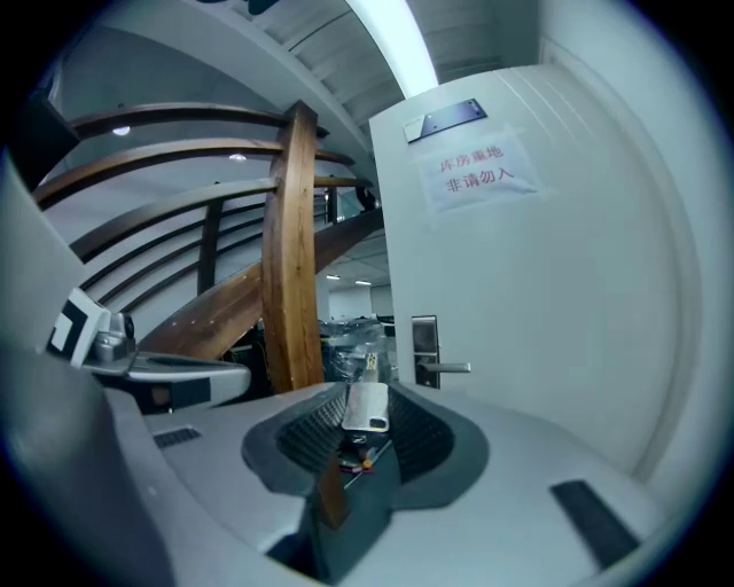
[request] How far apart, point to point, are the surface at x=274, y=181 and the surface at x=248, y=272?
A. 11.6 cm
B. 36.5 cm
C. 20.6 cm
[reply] B
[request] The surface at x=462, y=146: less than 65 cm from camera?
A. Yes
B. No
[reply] A
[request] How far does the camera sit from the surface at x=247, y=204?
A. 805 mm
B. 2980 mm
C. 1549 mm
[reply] C
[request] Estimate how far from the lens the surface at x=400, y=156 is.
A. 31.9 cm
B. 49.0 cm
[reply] B
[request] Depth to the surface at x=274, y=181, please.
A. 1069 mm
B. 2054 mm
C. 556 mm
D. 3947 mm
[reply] C
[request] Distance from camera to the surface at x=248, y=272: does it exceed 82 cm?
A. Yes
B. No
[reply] B
